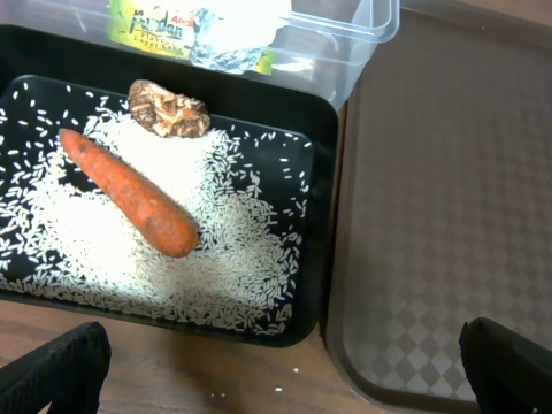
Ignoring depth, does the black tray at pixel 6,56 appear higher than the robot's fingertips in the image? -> Yes.
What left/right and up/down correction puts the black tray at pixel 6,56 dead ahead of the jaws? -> 212 mm to the left and 52 mm up, roughly.
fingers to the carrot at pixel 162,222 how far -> It's 162 mm.
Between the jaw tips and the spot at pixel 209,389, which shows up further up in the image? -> In the image, the jaw tips appear further up.
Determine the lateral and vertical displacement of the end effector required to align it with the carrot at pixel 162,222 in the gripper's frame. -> In the gripper frame, pointing the fingers straight at the carrot at pixel 162,222 calls for a shift of 78 mm to the left and 40 mm down.
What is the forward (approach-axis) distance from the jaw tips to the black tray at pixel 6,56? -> 230 mm.
